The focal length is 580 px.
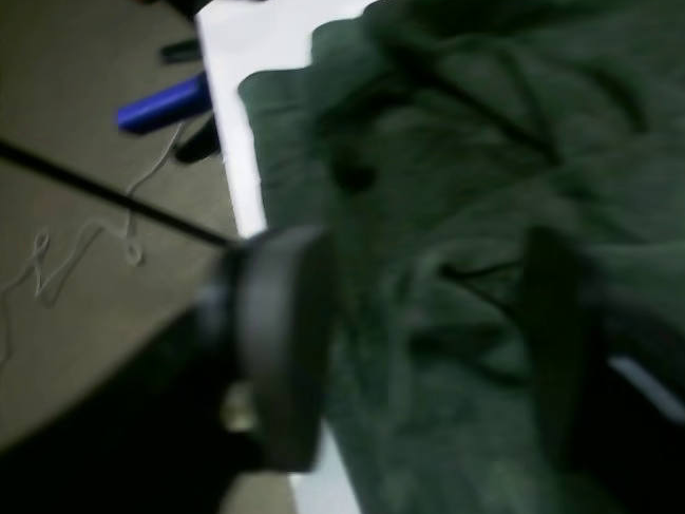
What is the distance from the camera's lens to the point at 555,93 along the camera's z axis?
0.614 feet

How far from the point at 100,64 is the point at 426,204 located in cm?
174.4

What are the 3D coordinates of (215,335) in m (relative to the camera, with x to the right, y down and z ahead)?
(-0.017, 0.011, 0.083)

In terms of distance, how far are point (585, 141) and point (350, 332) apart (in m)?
0.103

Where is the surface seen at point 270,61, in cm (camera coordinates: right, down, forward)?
(-3.0, -8.8, 28.0)

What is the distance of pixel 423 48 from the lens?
0.211 m

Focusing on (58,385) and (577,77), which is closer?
(577,77)

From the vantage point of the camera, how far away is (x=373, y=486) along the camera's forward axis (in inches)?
7.37

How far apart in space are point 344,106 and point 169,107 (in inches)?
8.29

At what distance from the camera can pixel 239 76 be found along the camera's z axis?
0.952 ft

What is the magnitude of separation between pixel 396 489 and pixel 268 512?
0.924m

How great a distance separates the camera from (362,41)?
22.6cm

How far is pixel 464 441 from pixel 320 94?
0.470 feet

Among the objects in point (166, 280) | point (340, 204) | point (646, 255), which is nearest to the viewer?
point (646, 255)

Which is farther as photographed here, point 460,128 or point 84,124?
point 84,124

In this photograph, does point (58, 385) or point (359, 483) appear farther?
point (58, 385)

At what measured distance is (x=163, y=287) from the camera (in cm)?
135.5

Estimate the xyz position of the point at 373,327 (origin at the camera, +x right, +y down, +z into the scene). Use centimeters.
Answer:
(1.1, 2.5, 20.2)

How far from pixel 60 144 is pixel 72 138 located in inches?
1.81

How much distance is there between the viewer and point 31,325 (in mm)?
1580

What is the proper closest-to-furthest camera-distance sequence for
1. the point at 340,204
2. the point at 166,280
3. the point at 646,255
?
1. the point at 646,255
2. the point at 340,204
3. the point at 166,280

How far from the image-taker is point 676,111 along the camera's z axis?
166 millimetres

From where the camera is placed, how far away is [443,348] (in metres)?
0.184
